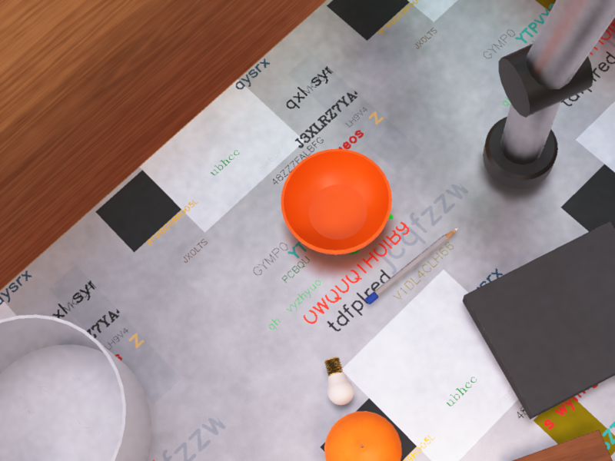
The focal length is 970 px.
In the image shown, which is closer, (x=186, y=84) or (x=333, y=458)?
(x=333, y=458)

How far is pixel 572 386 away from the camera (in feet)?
3.17

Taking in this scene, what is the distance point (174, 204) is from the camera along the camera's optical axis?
1.09 m

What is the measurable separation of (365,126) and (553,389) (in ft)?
1.17

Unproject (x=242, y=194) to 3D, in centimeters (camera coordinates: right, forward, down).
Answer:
(-7.3, 108.7, -4.0)

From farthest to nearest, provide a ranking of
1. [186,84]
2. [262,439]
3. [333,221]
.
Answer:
[186,84]
[333,221]
[262,439]

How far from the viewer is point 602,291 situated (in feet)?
3.26

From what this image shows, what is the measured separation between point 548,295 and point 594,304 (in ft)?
0.15

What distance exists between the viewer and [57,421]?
101.8 centimetres

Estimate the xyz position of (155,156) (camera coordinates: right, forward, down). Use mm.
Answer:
(-174, 1111, -85)

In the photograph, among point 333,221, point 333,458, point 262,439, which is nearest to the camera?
point 333,458

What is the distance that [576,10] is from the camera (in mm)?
713

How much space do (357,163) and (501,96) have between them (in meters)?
0.19

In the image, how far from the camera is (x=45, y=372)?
103.6 cm

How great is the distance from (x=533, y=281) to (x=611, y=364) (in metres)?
0.11

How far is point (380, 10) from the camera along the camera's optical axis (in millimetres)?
1148

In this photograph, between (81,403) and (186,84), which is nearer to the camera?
(81,403)

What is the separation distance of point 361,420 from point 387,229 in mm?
226

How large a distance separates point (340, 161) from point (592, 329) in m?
0.32

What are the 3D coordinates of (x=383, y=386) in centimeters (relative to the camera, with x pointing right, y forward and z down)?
(7.9, 100.6, 16.2)

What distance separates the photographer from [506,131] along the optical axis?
99.4cm

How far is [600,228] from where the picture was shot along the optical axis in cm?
101.4
